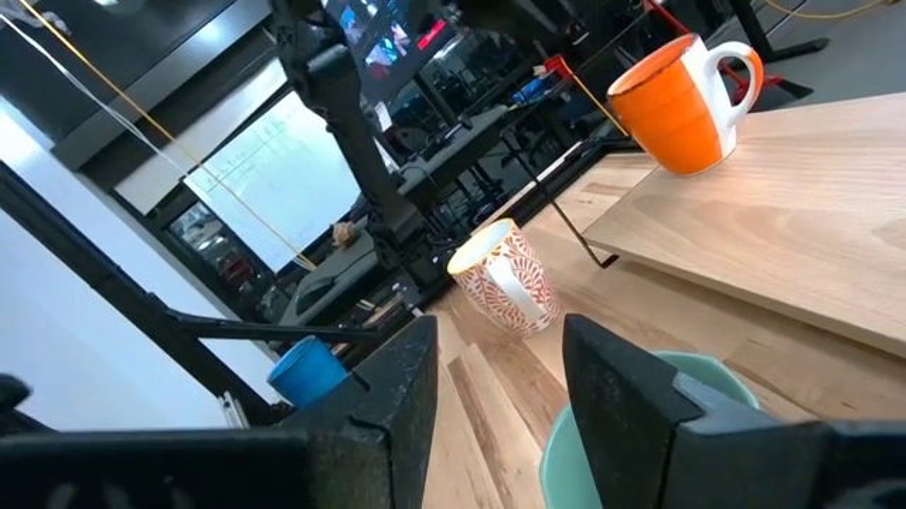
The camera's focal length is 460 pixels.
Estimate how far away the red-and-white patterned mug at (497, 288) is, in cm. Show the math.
Actual span ≈ 7.9 cm
Endpoints: (474, 304), (539, 261)
Span in pixels = √((539 − 474)² + (304 − 261)²) = 78 px
Depth = focal length × actual span / span in pixels = 460 × 7.9 / 78 = 46.6 cm
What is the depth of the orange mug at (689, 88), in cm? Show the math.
Actual span ≈ 11.4 cm
Endpoints: (659, 49), (734, 146)
Span in pixels = √((734 − 659)² + (146 − 49)²) = 123 px
Depth = focal length × actual span / span in pixels = 460 × 11.4 / 123 = 42.6 cm
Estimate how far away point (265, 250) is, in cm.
345.3
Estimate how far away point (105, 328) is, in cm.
273.7
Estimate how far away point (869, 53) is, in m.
2.184
